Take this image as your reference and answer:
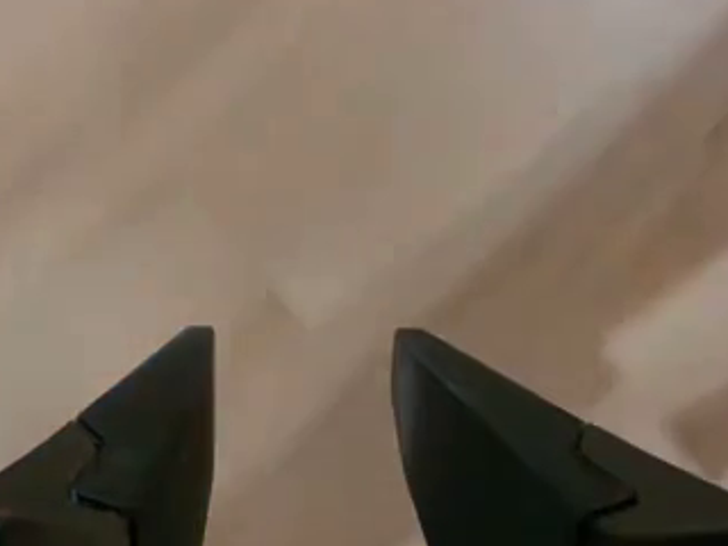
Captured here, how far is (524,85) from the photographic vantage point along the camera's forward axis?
165mm

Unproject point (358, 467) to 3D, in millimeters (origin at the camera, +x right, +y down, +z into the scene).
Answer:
(-2, 46, 179)

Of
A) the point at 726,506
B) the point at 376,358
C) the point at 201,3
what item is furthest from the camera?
the point at 376,358

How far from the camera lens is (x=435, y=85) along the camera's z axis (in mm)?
163

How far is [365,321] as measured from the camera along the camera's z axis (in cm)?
17.2

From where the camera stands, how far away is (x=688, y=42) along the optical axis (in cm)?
16.8

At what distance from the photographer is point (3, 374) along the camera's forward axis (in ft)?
0.54

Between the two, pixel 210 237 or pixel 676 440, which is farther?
pixel 676 440

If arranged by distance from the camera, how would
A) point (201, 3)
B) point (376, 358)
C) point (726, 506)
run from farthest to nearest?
point (376, 358)
point (201, 3)
point (726, 506)

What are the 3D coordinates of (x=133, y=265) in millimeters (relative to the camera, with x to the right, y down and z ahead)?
(-53, -2, 164)

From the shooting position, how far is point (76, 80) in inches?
6.05

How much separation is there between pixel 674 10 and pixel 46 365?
160mm

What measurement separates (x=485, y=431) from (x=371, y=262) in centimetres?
9.5

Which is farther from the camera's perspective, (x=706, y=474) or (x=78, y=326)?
(x=706, y=474)

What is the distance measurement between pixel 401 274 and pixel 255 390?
4.3 centimetres

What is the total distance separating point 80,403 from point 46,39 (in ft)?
0.28

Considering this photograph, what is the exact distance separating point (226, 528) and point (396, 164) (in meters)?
0.10

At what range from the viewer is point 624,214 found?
174 mm

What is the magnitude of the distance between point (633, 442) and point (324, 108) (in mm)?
105

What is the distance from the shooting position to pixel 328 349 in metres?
0.17

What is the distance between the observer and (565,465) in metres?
0.07

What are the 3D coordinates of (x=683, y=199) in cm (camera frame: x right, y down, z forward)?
(6.8, -1.7, 17.4)
